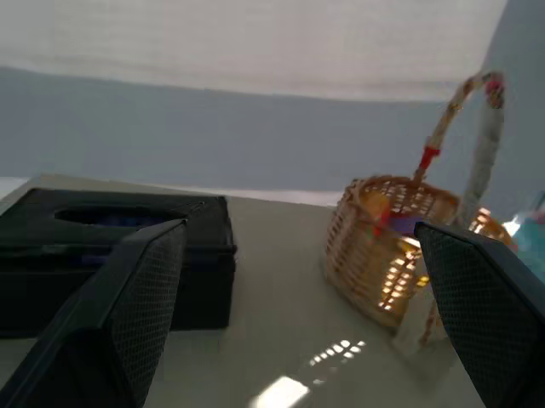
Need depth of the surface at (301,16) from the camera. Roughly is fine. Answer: About 0.61 metres from the camera.
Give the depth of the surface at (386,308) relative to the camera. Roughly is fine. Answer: Estimated at 0.33 metres.
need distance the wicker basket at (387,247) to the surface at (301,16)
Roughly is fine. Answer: The distance is about 0.49 metres.
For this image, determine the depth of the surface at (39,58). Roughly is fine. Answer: Roughly 0.62 metres.
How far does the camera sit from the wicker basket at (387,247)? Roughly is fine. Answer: Around 0.31 metres.
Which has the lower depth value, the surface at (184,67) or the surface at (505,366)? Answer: That's the surface at (505,366).
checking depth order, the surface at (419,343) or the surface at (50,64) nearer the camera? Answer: The surface at (419,343) sits closer.
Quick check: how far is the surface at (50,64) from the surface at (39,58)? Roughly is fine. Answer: approx 0.02 metres
